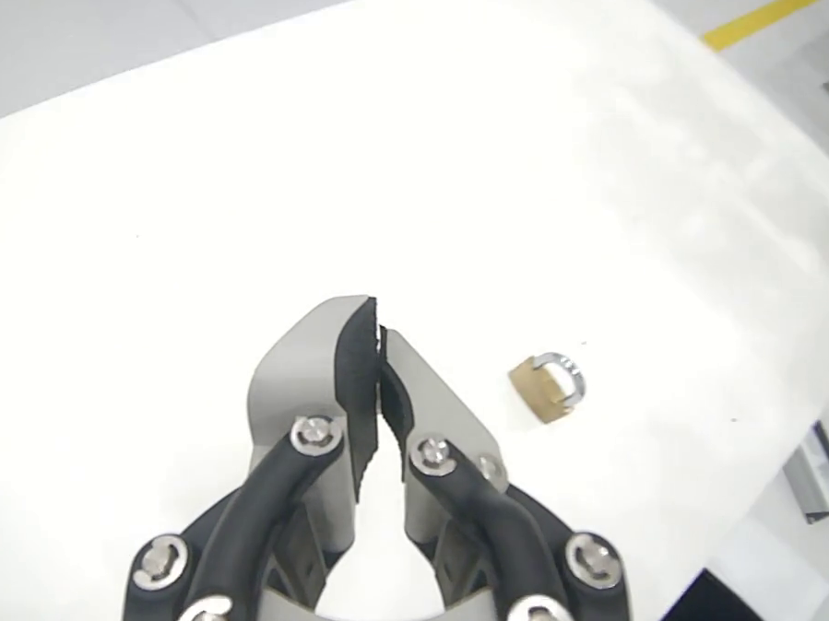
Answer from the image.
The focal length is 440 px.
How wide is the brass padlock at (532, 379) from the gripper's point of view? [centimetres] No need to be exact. ~4 centimetres
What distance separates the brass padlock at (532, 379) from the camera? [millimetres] ~297 millimetres
